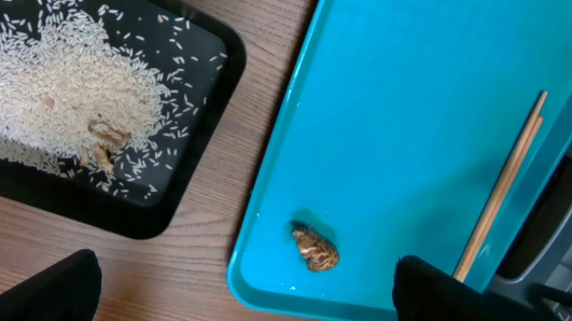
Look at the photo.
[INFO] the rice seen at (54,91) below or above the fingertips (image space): above
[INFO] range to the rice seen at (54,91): 27 centimetres
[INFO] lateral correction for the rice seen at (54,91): left
